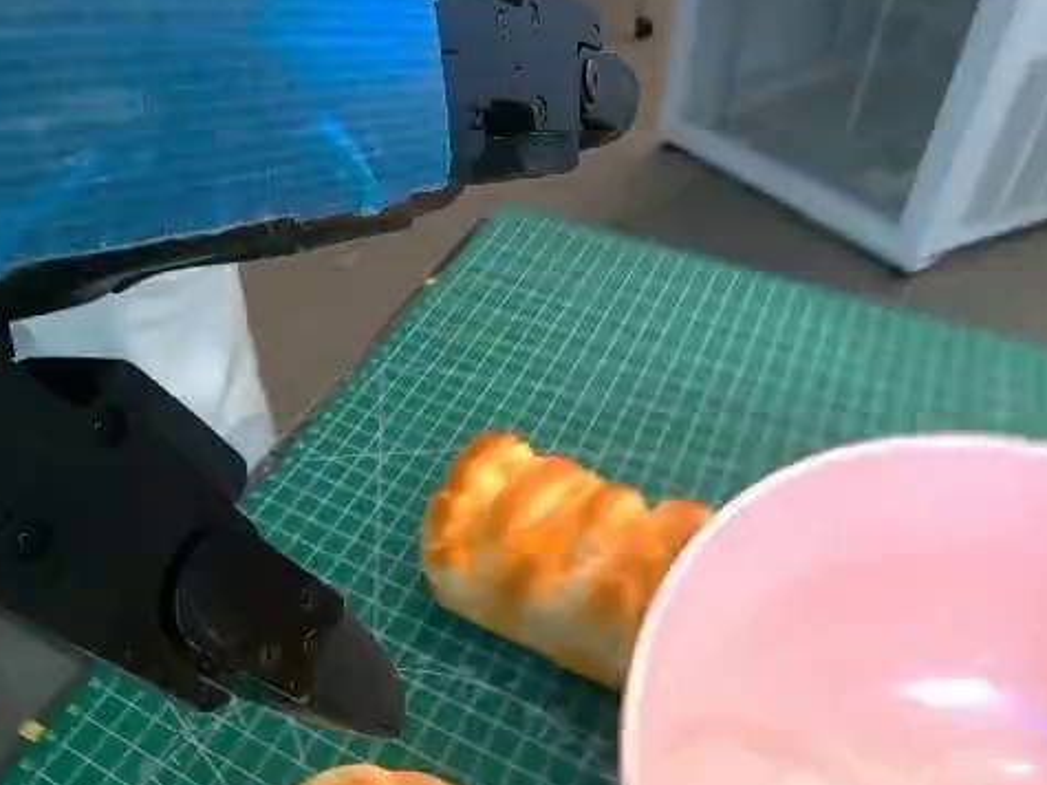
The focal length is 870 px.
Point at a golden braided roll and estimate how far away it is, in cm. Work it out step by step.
Position in the image: (543, 552)
Opposite edges: (507, 636), (588, 471)
Size in the image = √((588 - 507)² + (636 - 471)²) = 184 px
Physical size ≈ 6.0 cm
Depth = focal length × physical size / size in the image = 870 × 6.0 / 184 = 28.4 cm
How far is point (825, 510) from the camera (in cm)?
22.7
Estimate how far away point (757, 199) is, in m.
1.751
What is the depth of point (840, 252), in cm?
160.6
